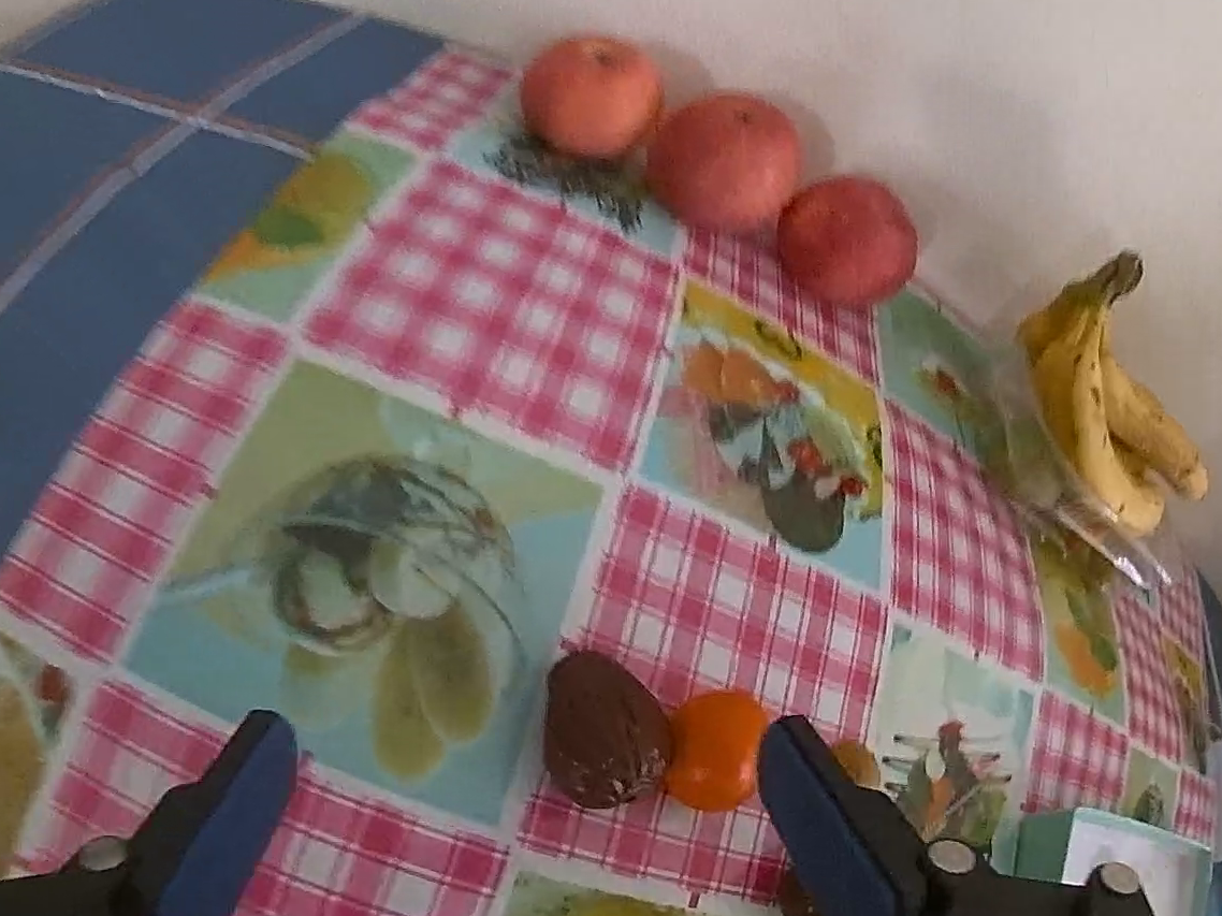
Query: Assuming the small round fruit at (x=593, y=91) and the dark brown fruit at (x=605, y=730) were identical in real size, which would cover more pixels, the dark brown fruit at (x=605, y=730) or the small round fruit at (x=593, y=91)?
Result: The dark brown fruit.
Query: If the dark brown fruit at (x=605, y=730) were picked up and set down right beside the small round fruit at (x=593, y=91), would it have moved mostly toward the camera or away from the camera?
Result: Away from the camera.
